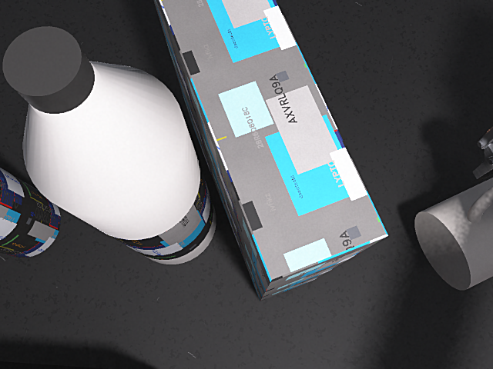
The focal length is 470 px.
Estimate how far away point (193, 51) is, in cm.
23.6
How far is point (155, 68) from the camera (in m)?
0.53
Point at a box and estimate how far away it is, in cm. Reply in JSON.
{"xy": [268, 141], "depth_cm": 22.3}
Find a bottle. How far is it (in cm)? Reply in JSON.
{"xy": [110, 147], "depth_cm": 21.5}
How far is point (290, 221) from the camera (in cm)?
21.2
